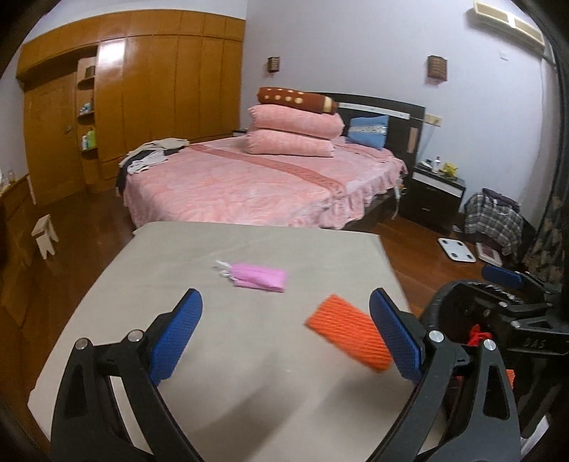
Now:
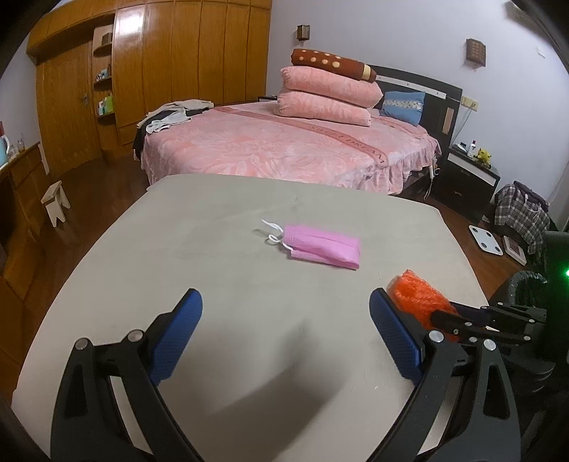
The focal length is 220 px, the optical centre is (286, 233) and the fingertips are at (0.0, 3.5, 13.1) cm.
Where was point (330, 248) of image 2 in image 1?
[261, 279]
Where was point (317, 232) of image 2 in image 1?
[255, 267]
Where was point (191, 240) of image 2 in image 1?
[167, 277]
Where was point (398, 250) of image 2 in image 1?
[326, 277]
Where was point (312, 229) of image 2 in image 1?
[252, 265]
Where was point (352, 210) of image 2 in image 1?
[290, 247]
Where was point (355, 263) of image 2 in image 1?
[281, 288]
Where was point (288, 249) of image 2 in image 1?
[234, 280]
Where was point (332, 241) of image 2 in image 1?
[264, 274]
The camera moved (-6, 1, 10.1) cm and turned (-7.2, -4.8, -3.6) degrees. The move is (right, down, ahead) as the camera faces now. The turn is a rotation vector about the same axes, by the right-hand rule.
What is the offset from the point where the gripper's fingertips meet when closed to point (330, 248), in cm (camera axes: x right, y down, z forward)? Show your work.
In image 1: (261, 279)
Lens distortion: small
Corrected for the turn = (261, 279) rotated by (7.2, 4.8, 3.6) degrees = (278, 250)
Disparity in x = 278 - 330 = -52 px
Pixels from centre = 278 - 286 = -8 px
Depth = (focal length · move right - pixels from centre · move ahead) / disparity = (220 · (-6) - (-8) · 10.1) / (-52) = (-1320 - (-80.8)) / (-52) = -1239.2 / (-52) = 23.8 cm
Right of the camera = (x - centre x) · depth / focal length = (330 - 286) · 23.8 / 220 = 4.8 cm
Down from the camera = (y - centre y) · depth / focal length = (248 - 233) · 23.8 / 220 = 1.6 cm
From the fingertips = (right, down, depth) - fingertips = (4.8, 1.6, 23.8) - (0.0, 3.5, 13.1) = (4.8, -1.9, 10.7) cm
Between the fingers? no
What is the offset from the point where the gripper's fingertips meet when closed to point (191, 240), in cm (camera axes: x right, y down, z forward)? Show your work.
In image 1: (167, 277)
Lens distortion: too large to triangulate
Depth by eye ≈ 26.3 cm
Right of the camera ≈ -12.1 cm
Down from the camera ≈ 0.8 cm
From the fingertips = (right, down, depth) - fingertips = (-12.1, 0.8, 26.3) - (0.0, 3.5, 13.1) = (-12.1, -2.7, 13.2) cm
Between the fingers? no
